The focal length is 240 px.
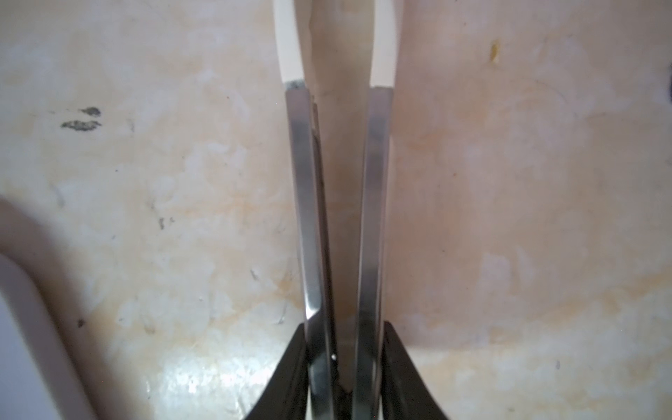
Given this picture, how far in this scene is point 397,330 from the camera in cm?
9.8

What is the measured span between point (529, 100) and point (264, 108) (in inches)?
4.02

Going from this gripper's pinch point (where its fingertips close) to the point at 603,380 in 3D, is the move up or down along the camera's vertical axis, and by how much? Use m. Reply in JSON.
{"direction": "down", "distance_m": 0.018}

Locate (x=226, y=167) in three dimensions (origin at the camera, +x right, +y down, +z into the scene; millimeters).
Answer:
(-46, -15, 94)

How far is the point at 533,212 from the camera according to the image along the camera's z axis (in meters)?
0.093

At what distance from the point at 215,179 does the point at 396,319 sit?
0.299 ft

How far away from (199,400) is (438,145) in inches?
5.61

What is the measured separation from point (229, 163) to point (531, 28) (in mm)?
125

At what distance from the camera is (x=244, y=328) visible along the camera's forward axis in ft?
0.325

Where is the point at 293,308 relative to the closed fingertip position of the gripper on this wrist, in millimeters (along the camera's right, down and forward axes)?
(-19, -10, 4)

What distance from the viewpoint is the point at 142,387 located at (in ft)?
0.333

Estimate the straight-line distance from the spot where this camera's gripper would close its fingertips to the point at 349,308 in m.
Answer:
0.012

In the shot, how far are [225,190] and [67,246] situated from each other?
0.232 feet

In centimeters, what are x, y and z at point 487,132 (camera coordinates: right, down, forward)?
(5.7, -2.6, 9.1)

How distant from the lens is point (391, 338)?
82 mm

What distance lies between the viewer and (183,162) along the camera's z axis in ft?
0.309

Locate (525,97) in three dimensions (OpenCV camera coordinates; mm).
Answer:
(71, -39, 90)

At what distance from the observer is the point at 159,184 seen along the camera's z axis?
9.5cm

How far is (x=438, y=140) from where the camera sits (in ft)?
0.301

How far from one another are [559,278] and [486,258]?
31mm

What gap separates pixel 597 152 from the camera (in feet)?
0.298

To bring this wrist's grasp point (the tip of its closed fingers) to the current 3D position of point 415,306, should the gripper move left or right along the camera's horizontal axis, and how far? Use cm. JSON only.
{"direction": "right", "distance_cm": 3.2}
